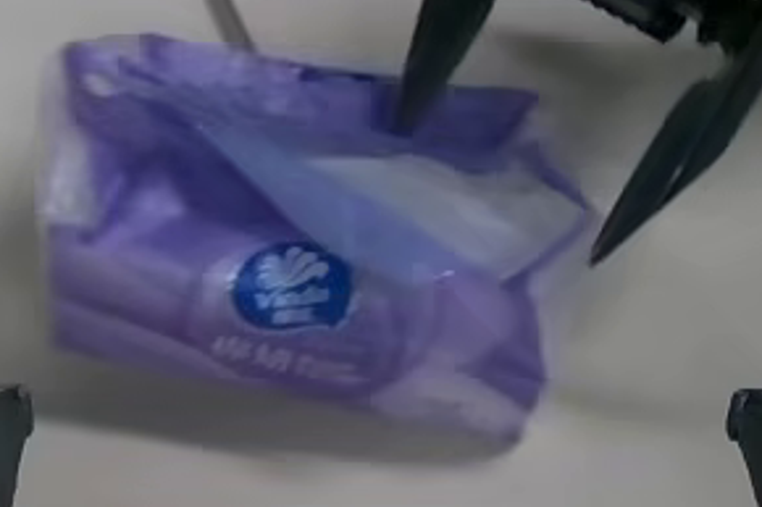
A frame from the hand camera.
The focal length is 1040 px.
Looking at this picture, how long is the purple packet? Answer in m. A rough figure will do. Number only. Answer: 0.12
How far away does the purple packet sit from the point where this was shot? Answer in m. A rough figure will do. Number only. Answer: 0.24
